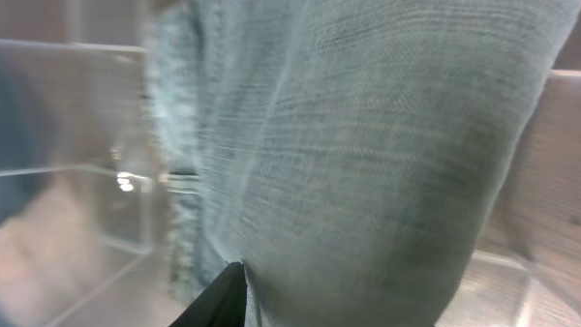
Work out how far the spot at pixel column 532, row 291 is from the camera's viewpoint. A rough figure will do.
About 18 centimetres from the camera.

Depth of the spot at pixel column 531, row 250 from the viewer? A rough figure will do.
18 centimetres or so.

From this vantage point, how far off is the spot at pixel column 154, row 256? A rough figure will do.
About 28 centimetres from the camera.

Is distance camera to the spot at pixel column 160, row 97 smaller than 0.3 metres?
yes

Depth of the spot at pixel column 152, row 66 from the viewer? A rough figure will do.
24 centimetres, roughly.

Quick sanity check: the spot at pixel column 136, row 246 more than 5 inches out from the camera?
yes

